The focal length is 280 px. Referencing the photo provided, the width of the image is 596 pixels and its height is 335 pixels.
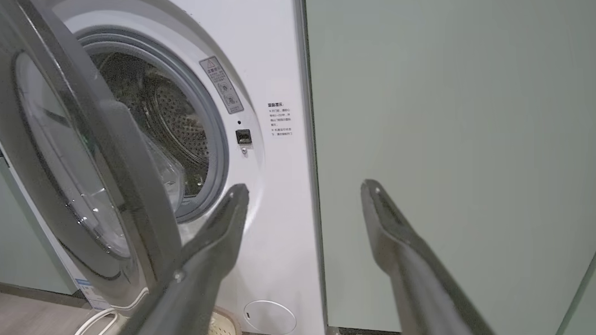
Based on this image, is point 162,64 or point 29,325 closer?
point 162,64

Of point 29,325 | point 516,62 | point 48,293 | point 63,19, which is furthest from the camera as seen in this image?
point 48,293

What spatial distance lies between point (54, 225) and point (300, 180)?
478 millimetres

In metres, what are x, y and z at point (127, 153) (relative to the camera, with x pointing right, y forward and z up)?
(-0.136, 0.221, 0.011)

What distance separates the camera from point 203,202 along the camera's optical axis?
19.49 inches

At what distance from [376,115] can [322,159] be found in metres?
0.095

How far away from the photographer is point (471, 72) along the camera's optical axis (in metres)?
0.309

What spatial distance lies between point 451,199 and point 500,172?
2.82 inches

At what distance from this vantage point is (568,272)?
0.416 metres

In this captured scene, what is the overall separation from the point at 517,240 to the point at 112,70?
2.531ft

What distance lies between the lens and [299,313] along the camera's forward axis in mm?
562

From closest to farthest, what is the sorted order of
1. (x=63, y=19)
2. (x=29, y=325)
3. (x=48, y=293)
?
(x=63, y=19), (x=29, y=325), (x=48, y=293)

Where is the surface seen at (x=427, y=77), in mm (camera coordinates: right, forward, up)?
(154, 320, 107)

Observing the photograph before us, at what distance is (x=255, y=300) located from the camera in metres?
0.566

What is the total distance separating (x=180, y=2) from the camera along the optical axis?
328 millimetres

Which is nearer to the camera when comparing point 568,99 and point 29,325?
point 568,99

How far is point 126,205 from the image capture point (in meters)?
0.226

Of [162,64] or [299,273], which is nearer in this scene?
[162,64]

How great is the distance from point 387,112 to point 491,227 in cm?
24.1

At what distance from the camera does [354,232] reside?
1.449 feet

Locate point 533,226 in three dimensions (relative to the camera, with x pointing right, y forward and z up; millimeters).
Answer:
(343, 388, -87)

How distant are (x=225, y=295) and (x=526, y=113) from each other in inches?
23.45

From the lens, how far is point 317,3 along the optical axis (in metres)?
0.302
